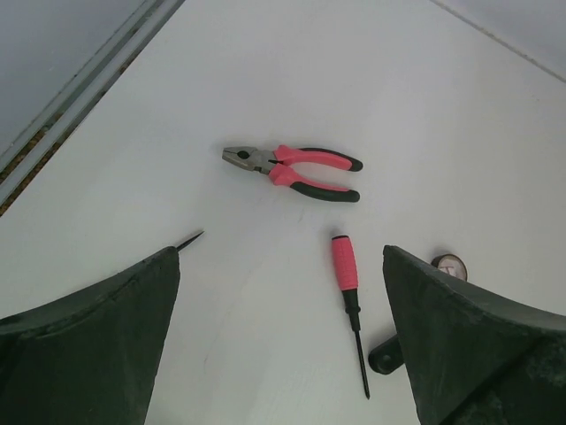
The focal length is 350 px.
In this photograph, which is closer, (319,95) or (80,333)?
(80,333)

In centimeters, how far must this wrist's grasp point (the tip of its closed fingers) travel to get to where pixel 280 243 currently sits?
21.3

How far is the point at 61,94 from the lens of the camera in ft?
1.191

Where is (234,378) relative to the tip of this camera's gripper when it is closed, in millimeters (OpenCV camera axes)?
(-44, 133, 165)

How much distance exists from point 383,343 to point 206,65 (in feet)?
1.209

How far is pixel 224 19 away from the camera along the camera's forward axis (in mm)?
431

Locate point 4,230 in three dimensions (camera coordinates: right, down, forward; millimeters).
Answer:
(-251, 16, 304)

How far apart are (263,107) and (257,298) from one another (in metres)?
0.219

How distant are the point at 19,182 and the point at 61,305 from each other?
0.315 meters

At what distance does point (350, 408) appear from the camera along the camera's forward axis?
330 mm

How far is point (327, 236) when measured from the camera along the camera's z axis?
1.238 ft

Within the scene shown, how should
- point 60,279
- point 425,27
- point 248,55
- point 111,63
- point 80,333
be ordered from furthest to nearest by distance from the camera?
1. point 425,27
2. point 248,55
3. point 111,63
4. point 60,279
5. point 80,333

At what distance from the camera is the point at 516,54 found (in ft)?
1.820

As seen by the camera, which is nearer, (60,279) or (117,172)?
(60,279)

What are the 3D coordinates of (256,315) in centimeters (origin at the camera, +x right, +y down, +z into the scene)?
(-2.9, 10.0, 33.5)

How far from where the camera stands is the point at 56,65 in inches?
13.89

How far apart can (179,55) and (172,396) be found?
360 millimetres

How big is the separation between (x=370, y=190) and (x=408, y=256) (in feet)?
0.948

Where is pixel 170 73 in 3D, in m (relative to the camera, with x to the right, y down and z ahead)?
(-0.131, -0.158, 0.389)

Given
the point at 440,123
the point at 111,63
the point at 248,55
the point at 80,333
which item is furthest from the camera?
the point at 440,123

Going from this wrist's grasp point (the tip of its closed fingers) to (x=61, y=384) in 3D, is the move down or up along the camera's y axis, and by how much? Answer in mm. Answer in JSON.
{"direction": "down", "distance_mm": 17}

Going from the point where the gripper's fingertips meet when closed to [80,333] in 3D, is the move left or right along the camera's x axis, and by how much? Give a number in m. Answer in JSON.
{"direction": "left", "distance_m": 0.044}

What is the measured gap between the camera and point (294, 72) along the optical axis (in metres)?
0.433

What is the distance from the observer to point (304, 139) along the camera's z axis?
1.335ft

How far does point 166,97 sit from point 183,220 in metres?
0.143

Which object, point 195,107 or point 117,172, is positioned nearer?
point 117,172

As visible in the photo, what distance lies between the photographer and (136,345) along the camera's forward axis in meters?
0.106
